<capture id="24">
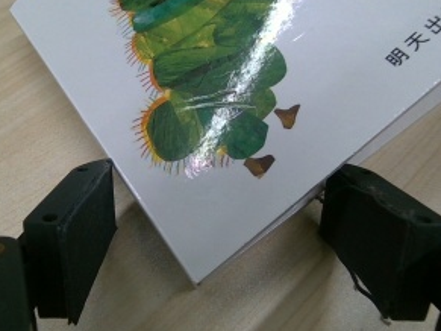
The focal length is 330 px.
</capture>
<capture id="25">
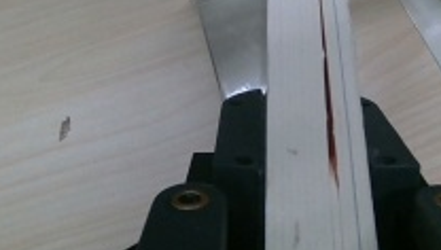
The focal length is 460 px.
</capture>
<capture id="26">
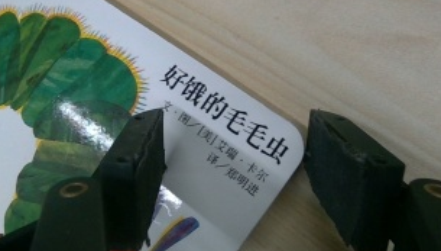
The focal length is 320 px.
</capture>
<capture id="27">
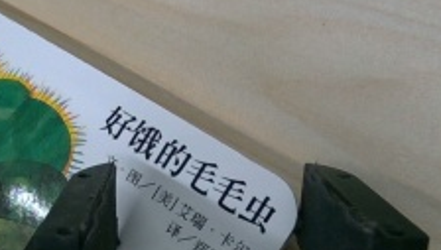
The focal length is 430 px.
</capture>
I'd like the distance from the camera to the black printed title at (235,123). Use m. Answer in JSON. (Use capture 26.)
{"estimate_m": 0.120}
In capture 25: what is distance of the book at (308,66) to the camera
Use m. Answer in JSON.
{"estimate_m": 0.090}
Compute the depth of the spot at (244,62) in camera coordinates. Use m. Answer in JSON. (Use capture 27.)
{"estimate_m": 0.133}
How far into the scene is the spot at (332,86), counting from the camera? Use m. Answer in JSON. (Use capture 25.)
{"estimate_m": 0.088}
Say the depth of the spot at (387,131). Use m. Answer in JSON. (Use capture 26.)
{"estimate_m": 0.108}
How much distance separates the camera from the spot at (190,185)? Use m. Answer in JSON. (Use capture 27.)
{"estimate_m": 0.097}
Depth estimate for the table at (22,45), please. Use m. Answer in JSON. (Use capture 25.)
{"estimate_m": 0.319}
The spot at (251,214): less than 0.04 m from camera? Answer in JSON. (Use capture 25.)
{"estimate": false}
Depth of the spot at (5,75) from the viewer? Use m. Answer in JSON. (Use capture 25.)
{"estimate_m": 0.311}
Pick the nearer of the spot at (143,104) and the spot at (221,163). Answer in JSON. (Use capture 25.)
{"estimate": "spot at (221,163)"}
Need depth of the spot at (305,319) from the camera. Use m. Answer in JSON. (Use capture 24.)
{"estimate_m": 0.096}
